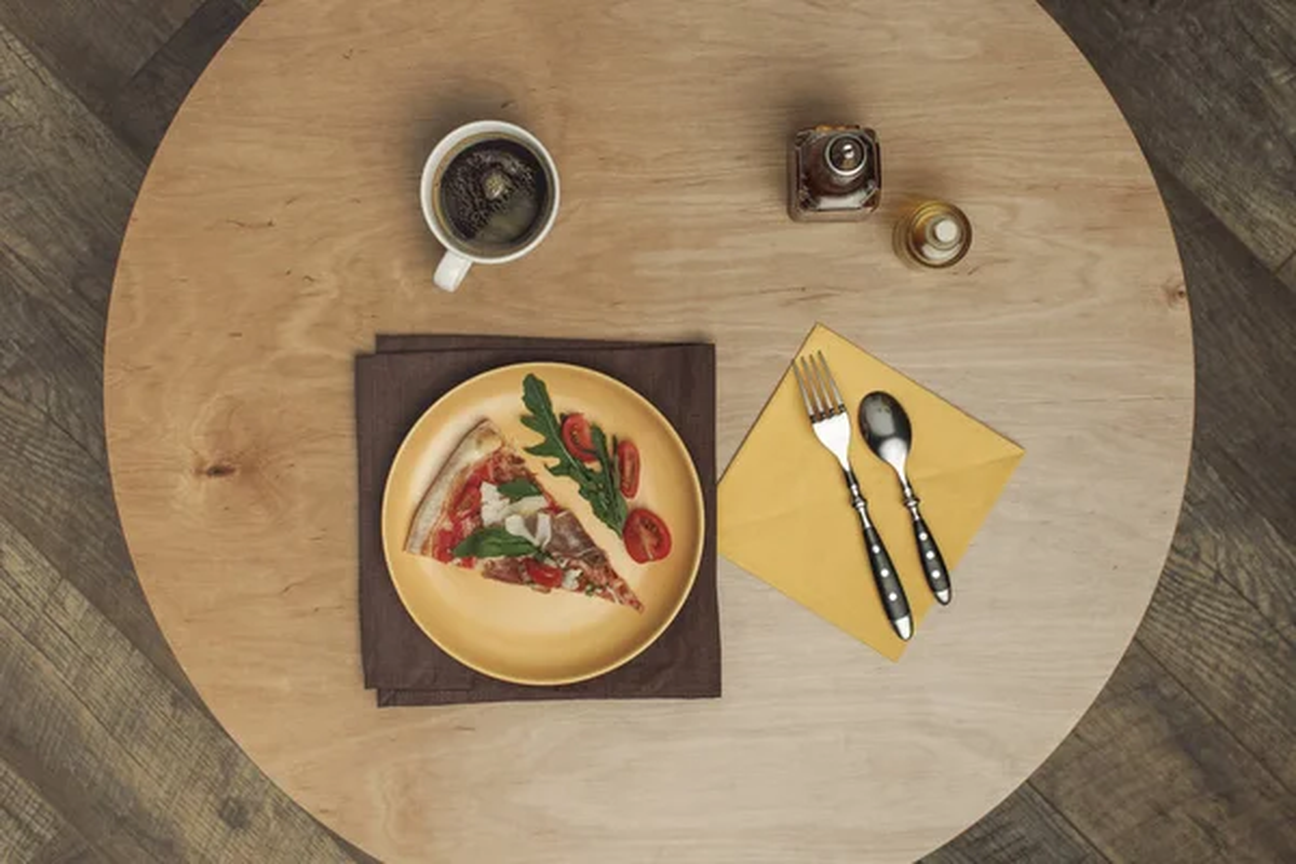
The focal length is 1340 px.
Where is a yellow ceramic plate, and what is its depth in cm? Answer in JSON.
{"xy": [517, 610], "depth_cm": 89.7}
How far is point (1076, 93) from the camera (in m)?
0.879
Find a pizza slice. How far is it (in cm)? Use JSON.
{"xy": [508, 525], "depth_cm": 89.3}
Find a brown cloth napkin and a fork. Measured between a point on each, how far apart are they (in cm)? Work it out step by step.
Brown cloth napkin: pixel (392, 422), depth ≈ 88.5 cm
Fork: pixel (841, 448), depth ≈ 88.9 cm
Offset in the image plane ≈ 29.9 cm
Depth offset = 88.9 − 88.5 = 0.4 cm
Distance = √(offset in the image plane² + depth offset²) = √(29.9² + 0.4²) = 29.9 cm
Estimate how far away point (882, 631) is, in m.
0.888
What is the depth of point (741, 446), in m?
0.894
